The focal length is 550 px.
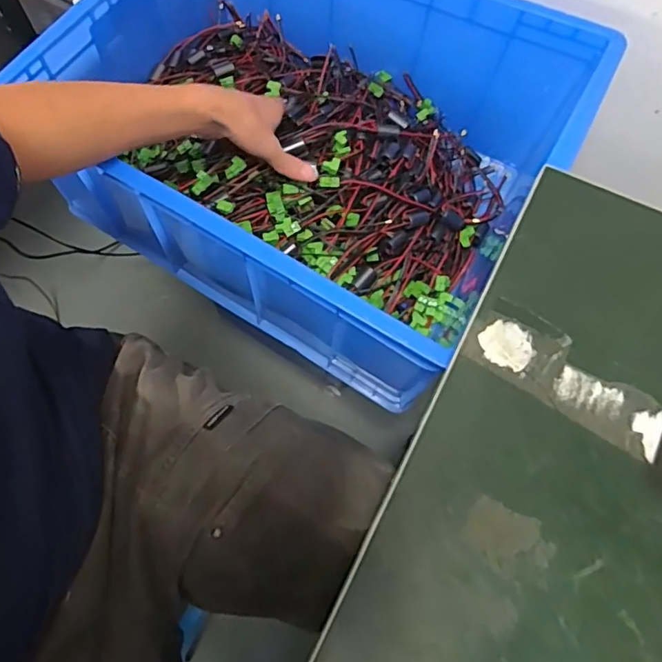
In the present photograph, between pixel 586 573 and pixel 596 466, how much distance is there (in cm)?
6.2

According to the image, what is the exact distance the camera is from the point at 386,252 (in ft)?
2.090

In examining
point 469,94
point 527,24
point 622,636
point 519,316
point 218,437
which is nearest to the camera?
point 622,636

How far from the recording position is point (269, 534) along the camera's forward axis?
0.453 metres

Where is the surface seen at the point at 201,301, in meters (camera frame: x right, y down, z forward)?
(-0.287, -0.071, 1.168)

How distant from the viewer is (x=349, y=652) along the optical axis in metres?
0.352

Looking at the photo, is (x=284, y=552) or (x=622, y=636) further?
(x=284, y=552)

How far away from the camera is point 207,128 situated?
0.492m

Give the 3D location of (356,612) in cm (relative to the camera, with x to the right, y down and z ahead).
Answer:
(1.0, 15.6, 35.9)

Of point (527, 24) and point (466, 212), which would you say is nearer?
point (527, 24)

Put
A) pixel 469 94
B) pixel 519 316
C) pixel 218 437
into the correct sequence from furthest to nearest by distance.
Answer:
pixel 469 94
pixel 218 437
pixel 519 316

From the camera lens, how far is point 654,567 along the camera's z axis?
38.0 cm

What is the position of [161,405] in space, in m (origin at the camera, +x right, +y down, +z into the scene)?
(-0.153, 0.062, 0.487)

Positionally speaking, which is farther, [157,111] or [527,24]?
[527,24]

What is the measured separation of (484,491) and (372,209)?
342 millimetres

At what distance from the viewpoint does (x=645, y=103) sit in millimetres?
681

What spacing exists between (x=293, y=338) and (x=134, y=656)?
1.075 ft

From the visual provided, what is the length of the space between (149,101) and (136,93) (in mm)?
14

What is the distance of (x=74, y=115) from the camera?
0.395 metres

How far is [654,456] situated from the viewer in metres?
0.399

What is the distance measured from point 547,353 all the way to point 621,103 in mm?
449

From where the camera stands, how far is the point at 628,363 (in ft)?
1.364

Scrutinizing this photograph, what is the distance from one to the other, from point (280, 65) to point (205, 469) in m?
0.555
